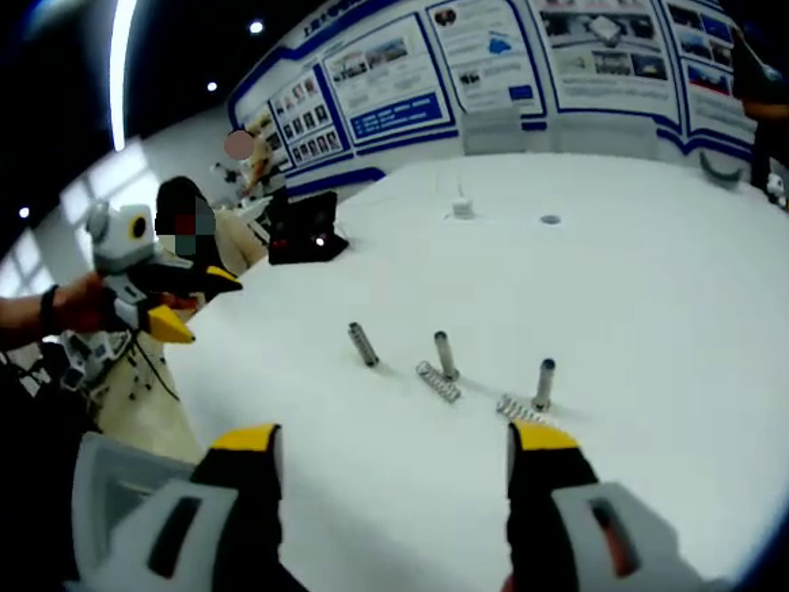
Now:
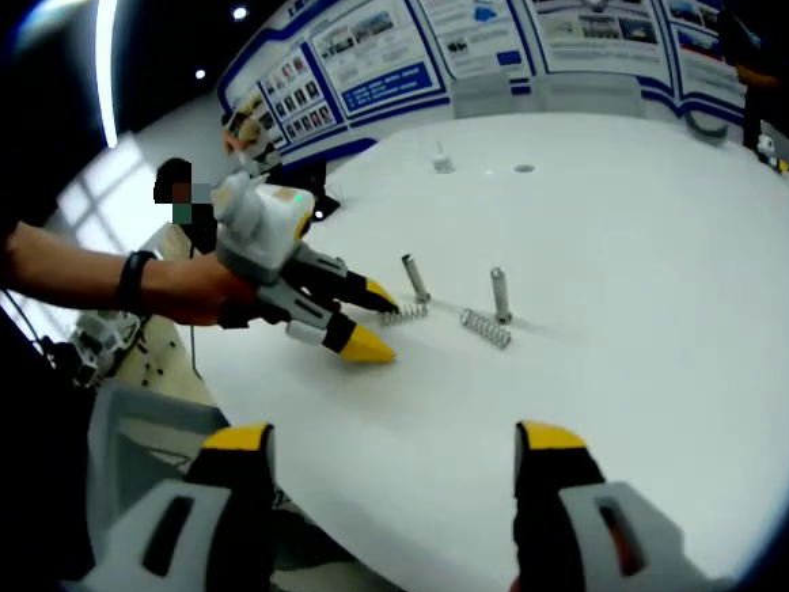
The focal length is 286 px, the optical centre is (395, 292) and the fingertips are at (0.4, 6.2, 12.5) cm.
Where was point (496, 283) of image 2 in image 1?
[544, 373]
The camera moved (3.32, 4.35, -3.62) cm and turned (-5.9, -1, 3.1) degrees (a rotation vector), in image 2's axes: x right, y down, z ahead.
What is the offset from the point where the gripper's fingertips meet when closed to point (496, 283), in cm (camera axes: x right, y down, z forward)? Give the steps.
Same point in image 1: (544, 373)
Lens distortion: too large to triangulate
Estimated depth ≈ 22.1 cm
Right of the camera ≈ 8.1 cm
Down from the camera ≈ -0.8 cm
From the fingertips = (right, down, depth) - fingertips = (8.1, -0.8, 22.1) - (0.4, 6.2, 12.5) = (7.7, -7.0, 9.6) cm
If I closed now, would that point be between the fingertips? no
